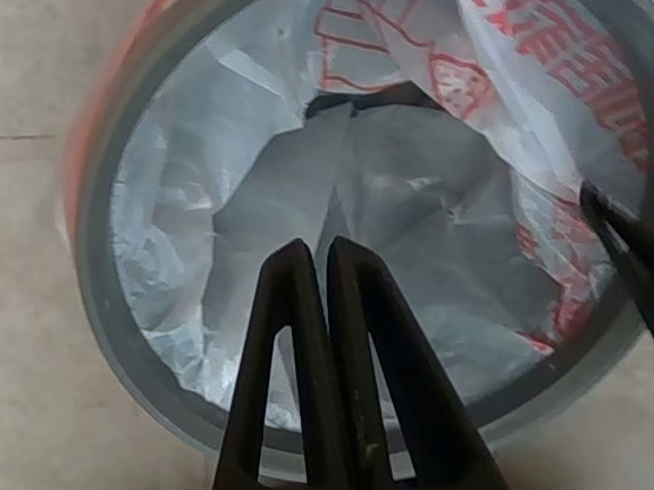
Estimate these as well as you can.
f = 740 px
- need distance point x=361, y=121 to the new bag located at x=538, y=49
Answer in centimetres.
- Approximately 15.8 cm.
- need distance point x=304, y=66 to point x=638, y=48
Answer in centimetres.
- Approximately 15.8 cm.
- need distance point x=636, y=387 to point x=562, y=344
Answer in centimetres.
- Approximately 48.4 cm.
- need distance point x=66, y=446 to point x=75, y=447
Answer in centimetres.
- Approximately 0.9 cm.
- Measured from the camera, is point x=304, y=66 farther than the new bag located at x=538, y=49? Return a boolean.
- true
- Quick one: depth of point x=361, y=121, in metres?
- I'd say 0.453 m.
